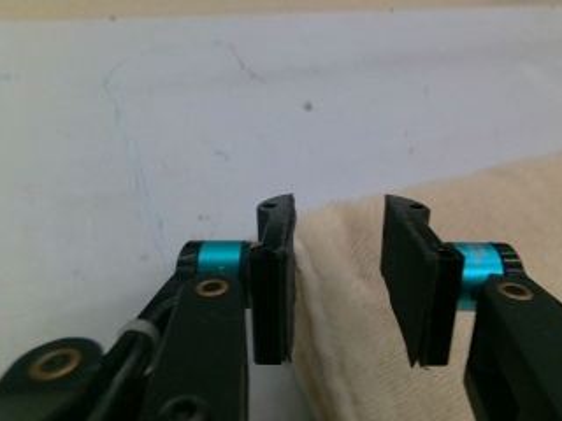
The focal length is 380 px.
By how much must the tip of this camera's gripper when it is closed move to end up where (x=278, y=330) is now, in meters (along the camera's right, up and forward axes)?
(-0.016, -0.016, -0.037)

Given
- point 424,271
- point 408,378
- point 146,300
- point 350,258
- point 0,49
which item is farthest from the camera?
point 0,49

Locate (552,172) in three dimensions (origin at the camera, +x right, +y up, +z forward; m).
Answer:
(0.150, 0.021, 0.201)

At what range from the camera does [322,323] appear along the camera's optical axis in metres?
0.126

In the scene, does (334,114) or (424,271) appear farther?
(334,114)

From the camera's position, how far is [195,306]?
66mm

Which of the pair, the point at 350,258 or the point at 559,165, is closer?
the point at 350,258

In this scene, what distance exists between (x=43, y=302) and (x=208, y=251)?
0.241 feet

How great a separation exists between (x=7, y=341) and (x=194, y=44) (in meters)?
0.171

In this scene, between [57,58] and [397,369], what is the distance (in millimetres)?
206

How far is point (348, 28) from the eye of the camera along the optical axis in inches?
10.30

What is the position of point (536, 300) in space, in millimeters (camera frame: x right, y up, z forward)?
(46, -16, 65)

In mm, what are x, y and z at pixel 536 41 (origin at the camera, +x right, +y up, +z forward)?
(216, 143, 307)

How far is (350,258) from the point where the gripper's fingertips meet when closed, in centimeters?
3.9

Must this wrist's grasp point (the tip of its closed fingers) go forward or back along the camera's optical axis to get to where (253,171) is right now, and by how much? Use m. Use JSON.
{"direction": "forward", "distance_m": 0.056}

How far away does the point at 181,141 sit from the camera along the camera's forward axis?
0.567 feet

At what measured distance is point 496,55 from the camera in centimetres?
27.9

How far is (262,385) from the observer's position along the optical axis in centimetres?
11.7

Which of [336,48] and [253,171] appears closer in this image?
[253,171]

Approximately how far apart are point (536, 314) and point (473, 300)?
0.015 metres

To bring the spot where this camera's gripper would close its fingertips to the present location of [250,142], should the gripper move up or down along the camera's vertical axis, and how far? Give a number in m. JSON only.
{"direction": "up", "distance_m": 0.039}

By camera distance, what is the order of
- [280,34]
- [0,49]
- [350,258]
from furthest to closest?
[280,34]
[0,49]
[350,258]

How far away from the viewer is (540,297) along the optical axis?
2.61 inches

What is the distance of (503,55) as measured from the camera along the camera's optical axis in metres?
0.281

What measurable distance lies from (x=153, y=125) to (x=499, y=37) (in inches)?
11.15

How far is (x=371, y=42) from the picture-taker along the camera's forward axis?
0.256m

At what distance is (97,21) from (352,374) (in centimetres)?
22.3
